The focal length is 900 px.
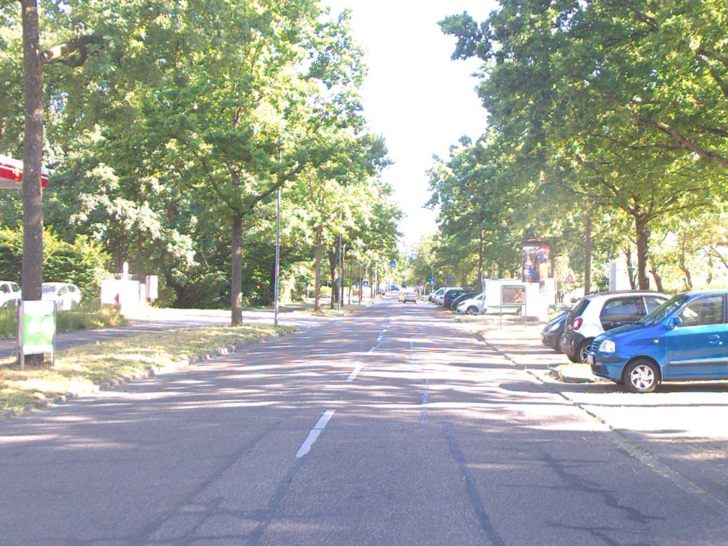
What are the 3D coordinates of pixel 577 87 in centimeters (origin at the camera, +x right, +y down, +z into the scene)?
(541, -446, 2249)

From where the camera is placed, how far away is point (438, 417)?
35.9 ft

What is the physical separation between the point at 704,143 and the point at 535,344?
8483 millimetres

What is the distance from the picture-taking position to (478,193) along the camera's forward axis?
237 feet

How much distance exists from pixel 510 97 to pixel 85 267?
88.9 feet

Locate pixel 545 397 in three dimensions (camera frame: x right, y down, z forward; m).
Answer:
(2.72, 1.77, 13.29)

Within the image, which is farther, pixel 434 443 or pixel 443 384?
pixel 443 384

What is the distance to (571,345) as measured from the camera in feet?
61.2

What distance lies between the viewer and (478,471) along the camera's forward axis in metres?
7.65

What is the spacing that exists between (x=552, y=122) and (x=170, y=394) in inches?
711

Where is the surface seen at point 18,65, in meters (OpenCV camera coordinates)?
(-6.99, -4.01, 18.66)

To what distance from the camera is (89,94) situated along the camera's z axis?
69.3ft

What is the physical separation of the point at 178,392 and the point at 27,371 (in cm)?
311

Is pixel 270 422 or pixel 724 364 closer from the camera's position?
pixel 270 422

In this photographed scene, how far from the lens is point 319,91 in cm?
3226

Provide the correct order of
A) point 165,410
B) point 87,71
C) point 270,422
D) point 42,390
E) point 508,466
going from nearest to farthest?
point 508,466 → point 270,422 → point 165,410 → point 42,390 → point 87,71

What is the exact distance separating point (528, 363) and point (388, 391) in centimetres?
689

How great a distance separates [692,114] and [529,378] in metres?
13.2

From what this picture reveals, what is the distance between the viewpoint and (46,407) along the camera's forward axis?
1286cm

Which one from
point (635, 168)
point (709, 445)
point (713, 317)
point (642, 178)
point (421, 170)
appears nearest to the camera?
point (709, 445)

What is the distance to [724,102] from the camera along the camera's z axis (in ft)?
74.7

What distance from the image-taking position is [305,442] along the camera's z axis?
912cm

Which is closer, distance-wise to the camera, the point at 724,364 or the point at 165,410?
the point at 165,410
